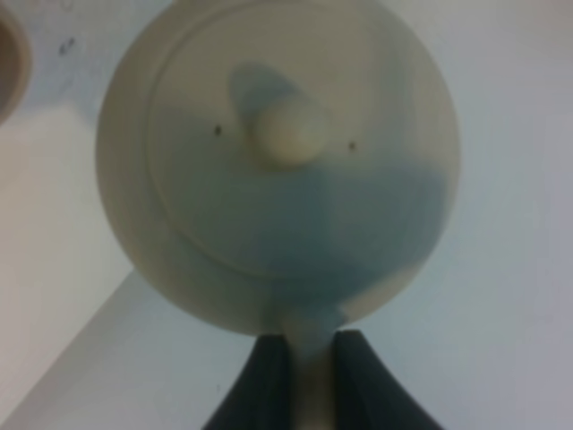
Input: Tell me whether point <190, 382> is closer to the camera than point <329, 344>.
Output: No
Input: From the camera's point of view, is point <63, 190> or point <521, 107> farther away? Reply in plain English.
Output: Point <521, 107> is further.
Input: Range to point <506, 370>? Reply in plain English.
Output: Roughly 39.9cm from the viewpoint.
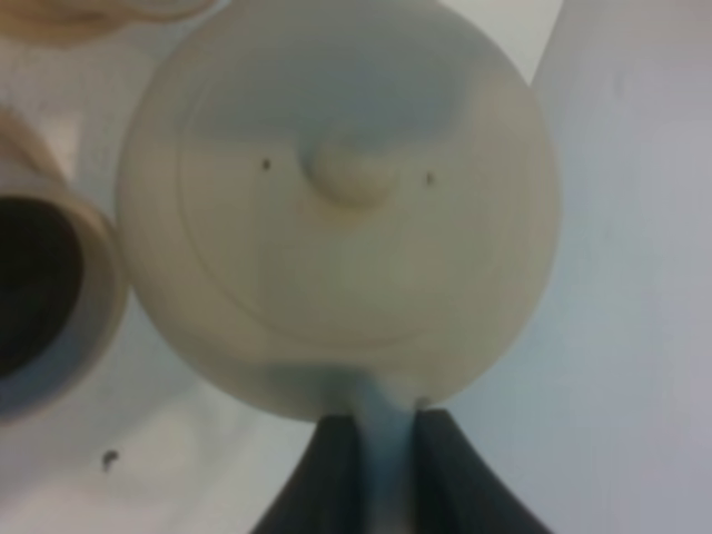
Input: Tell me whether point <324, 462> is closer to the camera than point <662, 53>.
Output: Yes
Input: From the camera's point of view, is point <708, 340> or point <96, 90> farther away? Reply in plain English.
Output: Point <708, 340> is further.
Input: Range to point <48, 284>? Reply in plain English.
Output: Roughly 15.4cm from the viewpoint.
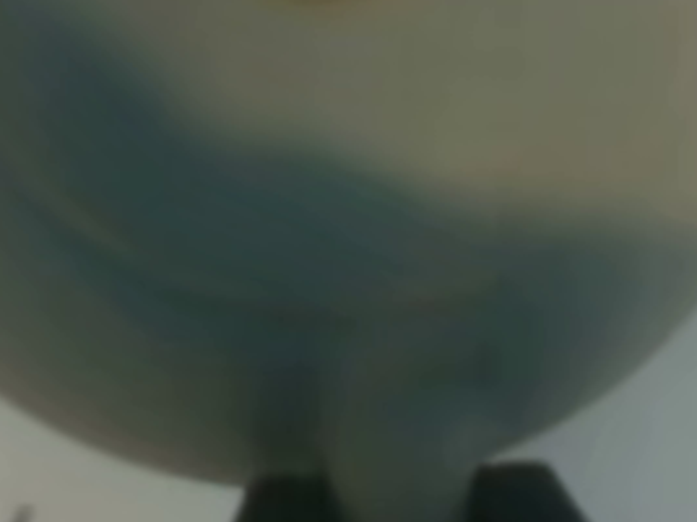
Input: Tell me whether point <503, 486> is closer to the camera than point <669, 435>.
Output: Yes
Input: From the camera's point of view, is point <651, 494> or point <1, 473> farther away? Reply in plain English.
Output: Point <651, 494> is further.
